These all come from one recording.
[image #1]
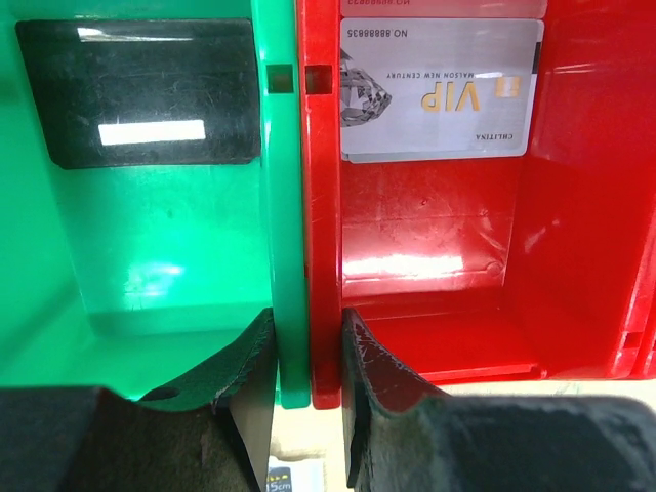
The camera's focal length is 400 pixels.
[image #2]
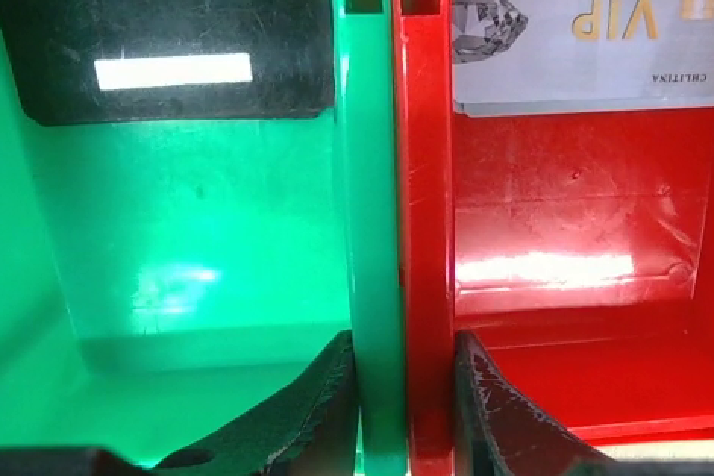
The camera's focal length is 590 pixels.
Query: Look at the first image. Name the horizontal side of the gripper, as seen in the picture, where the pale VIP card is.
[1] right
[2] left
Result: [1]
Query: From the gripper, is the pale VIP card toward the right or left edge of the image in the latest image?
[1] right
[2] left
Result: [1]
